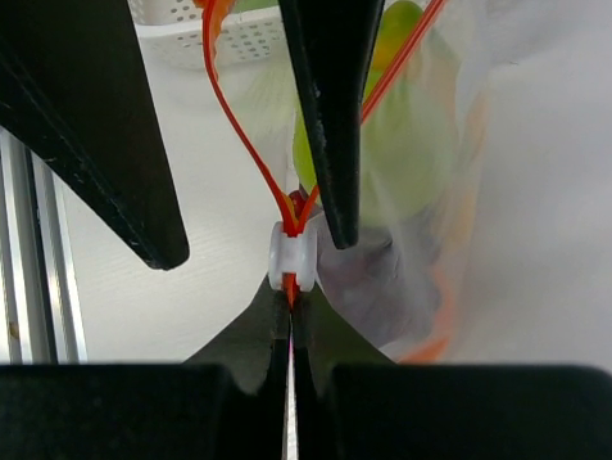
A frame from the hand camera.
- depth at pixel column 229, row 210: 15.8 inches.
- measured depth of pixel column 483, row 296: 14.1 inches.
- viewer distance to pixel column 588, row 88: 15.2 inches.
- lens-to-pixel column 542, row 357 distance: 13.5 inches.
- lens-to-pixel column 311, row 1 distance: 2.5 inches.
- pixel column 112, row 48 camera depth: 3.8 inches.
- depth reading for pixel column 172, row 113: 17.0 inches.
